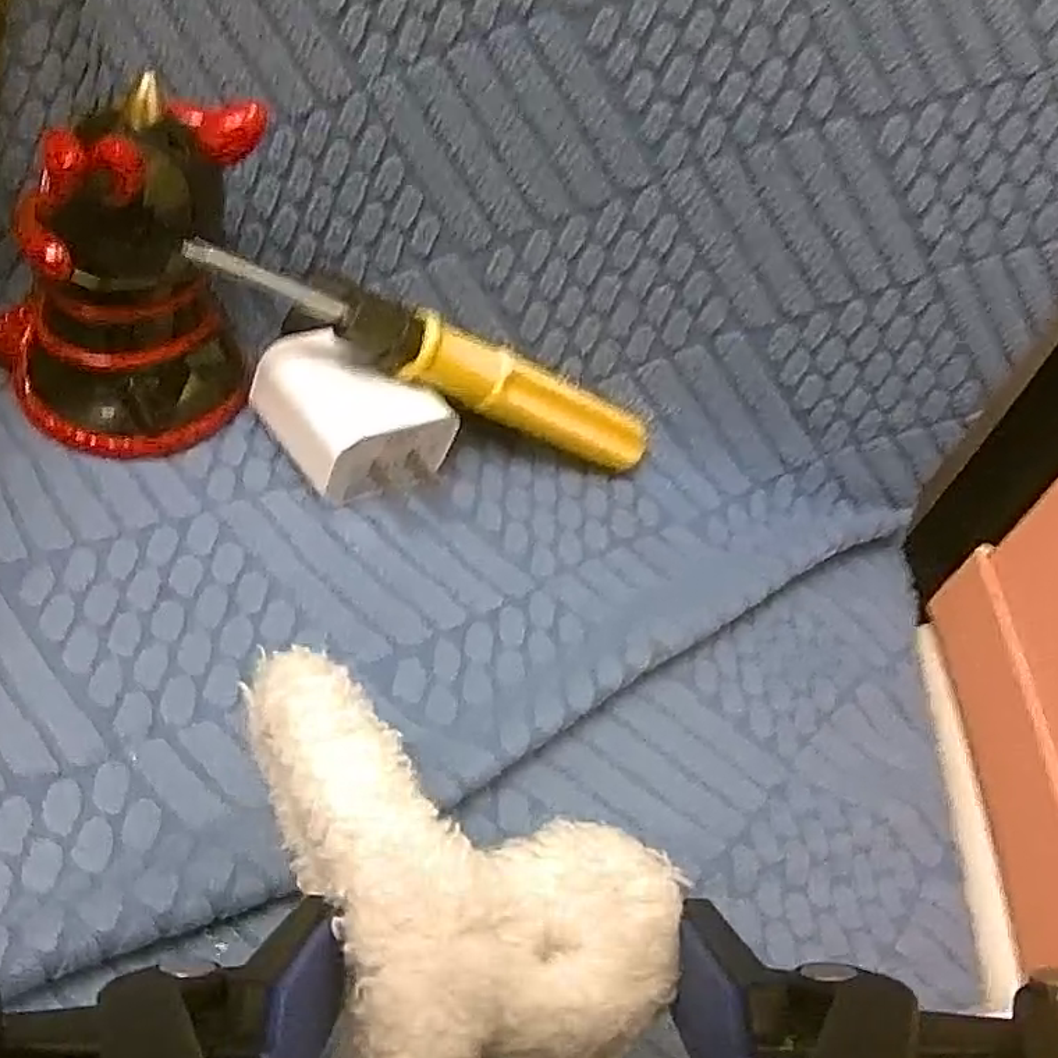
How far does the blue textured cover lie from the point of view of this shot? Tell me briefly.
Looks like 27.6 centimeters.

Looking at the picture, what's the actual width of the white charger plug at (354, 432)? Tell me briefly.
I'd put it at 3.7 centimeters.

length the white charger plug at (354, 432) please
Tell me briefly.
It comes to about 6.0 centimeters.

